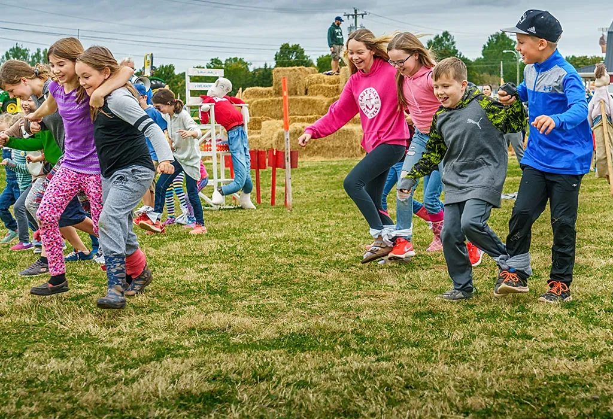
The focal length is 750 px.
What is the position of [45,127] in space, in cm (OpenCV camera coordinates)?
(-203, -64, 587)

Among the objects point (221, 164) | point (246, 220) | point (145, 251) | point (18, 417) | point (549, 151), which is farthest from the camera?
point (221, 164)

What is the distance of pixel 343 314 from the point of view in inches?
189

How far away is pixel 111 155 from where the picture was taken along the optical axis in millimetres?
5070

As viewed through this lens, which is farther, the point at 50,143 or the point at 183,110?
the point at 183,110

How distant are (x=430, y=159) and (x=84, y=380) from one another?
275 cm

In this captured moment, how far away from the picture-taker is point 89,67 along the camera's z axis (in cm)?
496

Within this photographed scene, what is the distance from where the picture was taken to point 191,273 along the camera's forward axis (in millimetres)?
6355

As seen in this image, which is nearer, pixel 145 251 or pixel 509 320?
pixel 509 320

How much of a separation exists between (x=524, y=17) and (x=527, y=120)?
0.66 meters

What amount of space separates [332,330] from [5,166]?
5.52 m

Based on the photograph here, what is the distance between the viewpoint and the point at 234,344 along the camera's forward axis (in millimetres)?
4156

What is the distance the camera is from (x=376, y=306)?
4.98 m

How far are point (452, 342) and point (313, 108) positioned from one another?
23716 millimetres

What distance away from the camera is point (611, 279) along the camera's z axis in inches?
218

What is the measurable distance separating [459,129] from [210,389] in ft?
8.28

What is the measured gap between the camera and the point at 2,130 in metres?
7.52

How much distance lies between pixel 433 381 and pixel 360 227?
216 inches

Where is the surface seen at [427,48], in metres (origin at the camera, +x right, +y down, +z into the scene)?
(1.02, -1.36, 6.35)

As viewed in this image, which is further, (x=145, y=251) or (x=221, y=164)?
(x=221, y=164)

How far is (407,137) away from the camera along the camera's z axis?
6250 millimetres

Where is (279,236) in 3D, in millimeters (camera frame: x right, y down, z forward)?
(-302, 302, 8336)

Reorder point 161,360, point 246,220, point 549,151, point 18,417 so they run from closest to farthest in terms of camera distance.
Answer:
point 18,417
point 161,360
point 549,151
point 246,220
